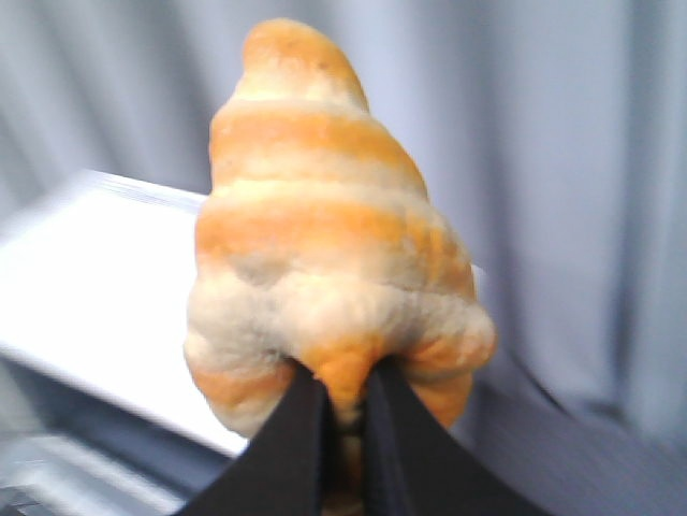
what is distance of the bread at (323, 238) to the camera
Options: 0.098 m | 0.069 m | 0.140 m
0.098 m
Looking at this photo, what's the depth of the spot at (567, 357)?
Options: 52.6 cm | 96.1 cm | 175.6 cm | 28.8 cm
52.6 cm
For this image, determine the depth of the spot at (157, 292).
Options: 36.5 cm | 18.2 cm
36.5 cm
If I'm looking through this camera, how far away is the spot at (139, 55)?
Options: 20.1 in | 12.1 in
20.1 in
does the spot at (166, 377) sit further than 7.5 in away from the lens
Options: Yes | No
Yes
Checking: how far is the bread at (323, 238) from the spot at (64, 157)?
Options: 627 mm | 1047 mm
627 mm
